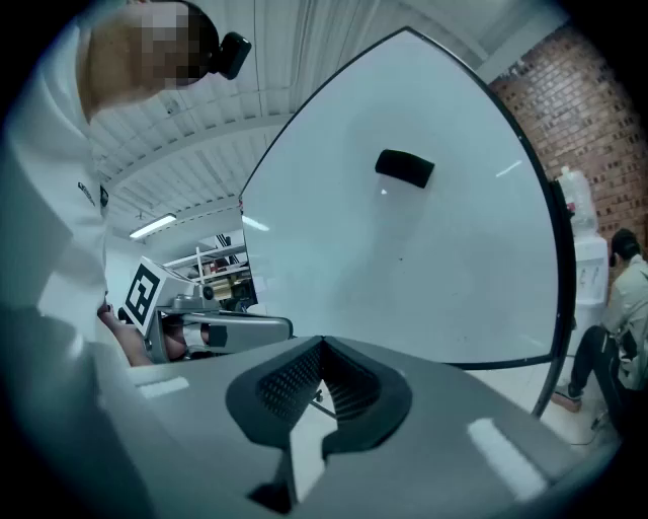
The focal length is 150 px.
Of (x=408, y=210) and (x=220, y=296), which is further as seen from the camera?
(x=220, y=296)

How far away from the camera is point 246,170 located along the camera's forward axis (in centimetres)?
248.7

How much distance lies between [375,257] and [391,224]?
0.282 ft

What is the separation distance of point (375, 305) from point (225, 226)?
4.234 meters

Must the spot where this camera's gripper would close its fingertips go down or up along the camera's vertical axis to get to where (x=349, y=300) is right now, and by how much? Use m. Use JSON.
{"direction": "down", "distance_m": 0.062}

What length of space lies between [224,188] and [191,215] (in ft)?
3.620

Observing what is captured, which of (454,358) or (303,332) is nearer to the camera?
(454,358)

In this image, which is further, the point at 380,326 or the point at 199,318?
the point at 380,326

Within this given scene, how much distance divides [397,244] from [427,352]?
25.9cm

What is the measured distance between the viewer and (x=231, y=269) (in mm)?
2655

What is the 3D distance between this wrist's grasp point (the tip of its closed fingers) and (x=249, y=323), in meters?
0.070

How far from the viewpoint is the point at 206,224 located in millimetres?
3200

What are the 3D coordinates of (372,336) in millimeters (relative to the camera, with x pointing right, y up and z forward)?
(126, -208, 382)

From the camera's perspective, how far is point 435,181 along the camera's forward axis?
0.243m

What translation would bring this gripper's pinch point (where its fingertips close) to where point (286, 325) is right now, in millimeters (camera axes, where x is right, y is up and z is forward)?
(-32, -13, 36)

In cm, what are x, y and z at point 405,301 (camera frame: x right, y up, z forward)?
(17.8, -9.4, 31.3)

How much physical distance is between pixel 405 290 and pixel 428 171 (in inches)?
9.84

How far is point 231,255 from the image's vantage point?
330.3 centimetres

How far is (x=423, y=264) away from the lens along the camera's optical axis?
0.281 m

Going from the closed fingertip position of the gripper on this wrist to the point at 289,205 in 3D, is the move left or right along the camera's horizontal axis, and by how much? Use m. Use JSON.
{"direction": "left", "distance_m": 0.135}

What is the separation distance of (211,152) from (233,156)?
1.221ft

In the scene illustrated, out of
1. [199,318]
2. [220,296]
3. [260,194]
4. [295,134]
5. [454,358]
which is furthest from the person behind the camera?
[220,296]

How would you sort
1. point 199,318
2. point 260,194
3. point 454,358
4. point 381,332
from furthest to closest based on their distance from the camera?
1. point 260,194
2. point 381,332
3. point 454,358
4. point 199,318

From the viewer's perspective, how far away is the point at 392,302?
335 mm

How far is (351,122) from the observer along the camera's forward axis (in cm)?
34.3

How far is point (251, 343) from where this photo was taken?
0.131 m

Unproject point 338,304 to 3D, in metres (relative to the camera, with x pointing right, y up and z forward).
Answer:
(0.039, -0.134, 0.446)
